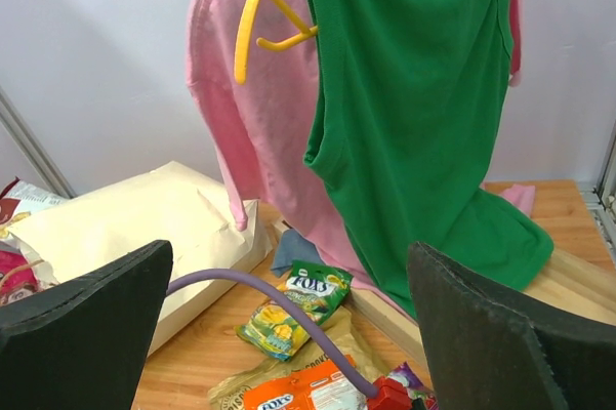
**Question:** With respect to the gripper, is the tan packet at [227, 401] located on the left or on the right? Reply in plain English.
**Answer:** For alignment with the tan packet at [227, 401], the direction of travel is left.

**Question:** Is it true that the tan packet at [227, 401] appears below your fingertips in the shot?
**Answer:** Yep.

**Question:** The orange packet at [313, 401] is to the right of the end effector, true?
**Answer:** yep

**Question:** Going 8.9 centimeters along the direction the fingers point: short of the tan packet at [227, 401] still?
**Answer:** nope

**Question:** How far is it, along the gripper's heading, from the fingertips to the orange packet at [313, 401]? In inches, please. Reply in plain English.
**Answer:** In the gripper's forward direction, the gap from the tips to the orange packet at [313, 401] measures 1.3 inches.

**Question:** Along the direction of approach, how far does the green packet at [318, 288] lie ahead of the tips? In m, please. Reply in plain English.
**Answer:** Moving straight along its axis, the tool tip reaches the level of the green packet at [318, 288] after 0.193 meters.

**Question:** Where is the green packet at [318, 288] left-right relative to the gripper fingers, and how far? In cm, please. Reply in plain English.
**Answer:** The TCP must translate sideways to align with the green packet at [318, 288], by 2.6 centimeters right.

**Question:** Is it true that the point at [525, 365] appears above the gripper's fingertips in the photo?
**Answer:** Nope.

